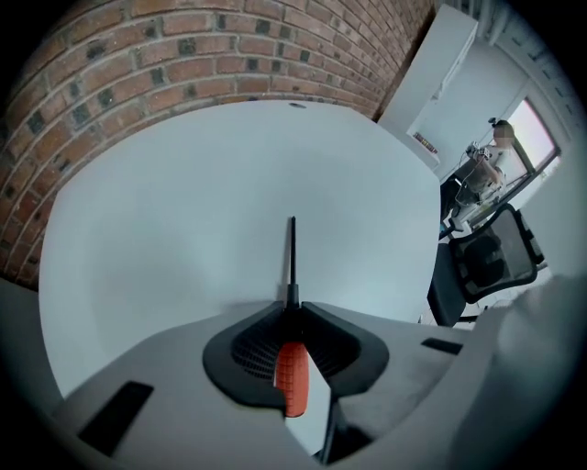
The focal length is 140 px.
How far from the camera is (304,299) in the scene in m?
0.115

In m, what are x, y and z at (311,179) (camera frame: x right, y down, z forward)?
(0.026, -0.081, 0.188)

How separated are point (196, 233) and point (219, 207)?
3.6cm

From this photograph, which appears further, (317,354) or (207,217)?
(207,217)

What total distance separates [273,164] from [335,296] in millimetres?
184

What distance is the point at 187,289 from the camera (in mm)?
95

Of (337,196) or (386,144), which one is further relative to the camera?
(386,144)

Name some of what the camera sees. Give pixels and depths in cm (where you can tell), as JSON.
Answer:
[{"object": "white table", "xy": [184, 203], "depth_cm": 12.9}, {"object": "brick wall", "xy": [184, 54]}, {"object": "thin dark shaft", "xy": [293, 252], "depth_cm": 12.8}, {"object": "screwdriver", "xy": [292, 376]}]

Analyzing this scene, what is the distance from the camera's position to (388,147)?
14.99 inches

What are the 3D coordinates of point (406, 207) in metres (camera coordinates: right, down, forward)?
(0.223, -0.058, 0.226)

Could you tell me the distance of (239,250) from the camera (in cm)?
12.2

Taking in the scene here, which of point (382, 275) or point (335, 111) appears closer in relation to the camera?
point (382, 275)

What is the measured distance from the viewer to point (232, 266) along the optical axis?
11.3 centimetres

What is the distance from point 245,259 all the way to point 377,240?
16.0cm

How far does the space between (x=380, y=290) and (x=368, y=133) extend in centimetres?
52.5

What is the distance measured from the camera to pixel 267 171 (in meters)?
0.177

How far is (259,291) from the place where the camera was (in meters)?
0.109

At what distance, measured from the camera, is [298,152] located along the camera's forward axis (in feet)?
0.704
